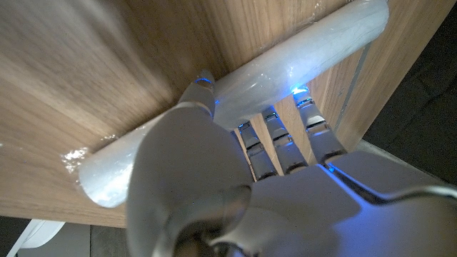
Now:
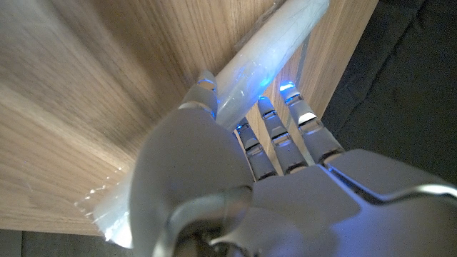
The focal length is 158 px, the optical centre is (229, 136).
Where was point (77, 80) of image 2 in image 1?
[135, 95]
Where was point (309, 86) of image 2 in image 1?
[369, 80]
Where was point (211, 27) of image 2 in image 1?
[265, 25]
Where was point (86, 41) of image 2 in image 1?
[144, 56]
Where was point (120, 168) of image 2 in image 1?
hidden
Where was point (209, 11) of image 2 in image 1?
[265, 7]
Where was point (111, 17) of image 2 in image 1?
[167, 29]
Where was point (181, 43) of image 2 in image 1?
[233, 47]
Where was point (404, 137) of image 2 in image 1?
out of view
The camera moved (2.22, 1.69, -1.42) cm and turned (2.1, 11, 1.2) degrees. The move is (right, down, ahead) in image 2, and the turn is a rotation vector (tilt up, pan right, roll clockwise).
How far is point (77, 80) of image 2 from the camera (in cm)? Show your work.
In image 1: (135, 95)
Lens distortion: small
Corrected for the turn = (135, 95) rotated by (-2.1, -11, -1.2) degrees = (88, 98)
Shift in y = 98 − 80 = 18 px
Pixels from centre = 98 − 136 = -38 px
Depth = (focal length × move down − pixels from centre × move ahead) / shift = (158 × 1.69 − (-38) × (-1.42)) / 18 = (267.02 − 53.96) / 18 = 213.06 / 18 = 11.8 cm
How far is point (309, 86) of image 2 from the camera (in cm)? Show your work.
In image 1: (369, 80)
Lens distortion: small, but non-square pixels can throw off triangulation
Estimated depth ≈ 41.9 cm
